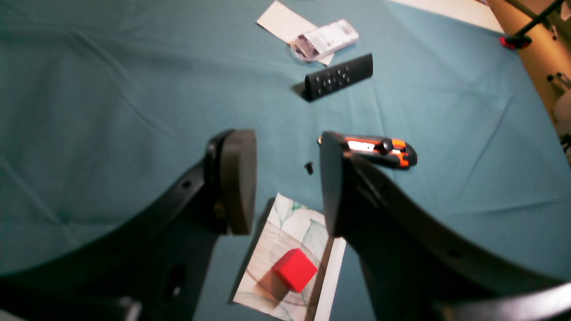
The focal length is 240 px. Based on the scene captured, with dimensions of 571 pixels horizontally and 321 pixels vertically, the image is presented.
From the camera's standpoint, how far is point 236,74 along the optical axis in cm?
34.9

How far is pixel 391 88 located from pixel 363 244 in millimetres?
434

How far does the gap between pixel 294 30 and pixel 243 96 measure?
0.179 meters

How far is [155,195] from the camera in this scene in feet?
0.837

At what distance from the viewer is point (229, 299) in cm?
24.1

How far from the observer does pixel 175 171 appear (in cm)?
27.1

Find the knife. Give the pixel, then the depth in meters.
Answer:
(379,150), 0.360 meters

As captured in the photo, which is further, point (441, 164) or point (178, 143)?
point (441, 164)

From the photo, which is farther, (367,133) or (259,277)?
(367,133)

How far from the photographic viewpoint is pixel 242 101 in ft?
1.097

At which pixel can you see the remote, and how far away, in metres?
(338, 78), 0.388 metres

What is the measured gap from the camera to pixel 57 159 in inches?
9.39

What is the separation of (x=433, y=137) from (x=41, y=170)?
21.27 inches

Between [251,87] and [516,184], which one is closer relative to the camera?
[251,87]

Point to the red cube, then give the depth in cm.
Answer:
[295, 269], 24.2 cm

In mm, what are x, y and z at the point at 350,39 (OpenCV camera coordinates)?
(115, -218, 437)

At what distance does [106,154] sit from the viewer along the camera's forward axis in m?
0.255

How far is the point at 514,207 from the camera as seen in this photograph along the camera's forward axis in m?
0.432

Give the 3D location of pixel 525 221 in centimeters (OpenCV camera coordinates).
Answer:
(42.5, 10.8, 42.8)

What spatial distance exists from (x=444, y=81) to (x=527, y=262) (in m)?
0.360
